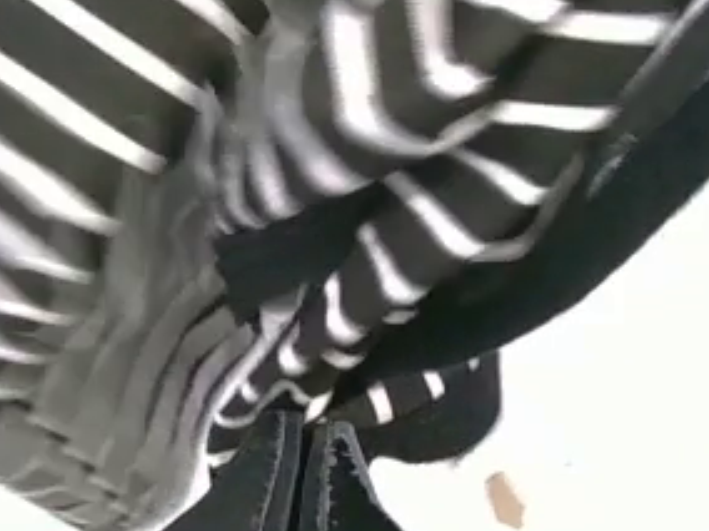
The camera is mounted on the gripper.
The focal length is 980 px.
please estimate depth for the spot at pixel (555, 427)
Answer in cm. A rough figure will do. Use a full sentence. The camera sees the spot at pixel (555, 427) at a depth of 25 cm.
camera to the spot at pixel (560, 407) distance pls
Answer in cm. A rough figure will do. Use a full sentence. The distance from the camera to the spot at pixel (560, 407) is 25 cm.
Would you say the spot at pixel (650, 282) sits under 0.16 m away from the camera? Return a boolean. False
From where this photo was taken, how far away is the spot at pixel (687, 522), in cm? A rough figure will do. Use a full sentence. The spot at pixel (687, 522) is at a depth of 26 cm.
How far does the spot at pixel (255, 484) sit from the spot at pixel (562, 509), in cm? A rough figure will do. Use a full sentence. The spot at pixel (562, 509) and the spot at pixel (255, 484) are 16 cm apart.
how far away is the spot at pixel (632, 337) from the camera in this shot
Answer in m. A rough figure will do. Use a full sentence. The estimated depth of the spot at pixel (632, 337) from the camera is 0.27 m.
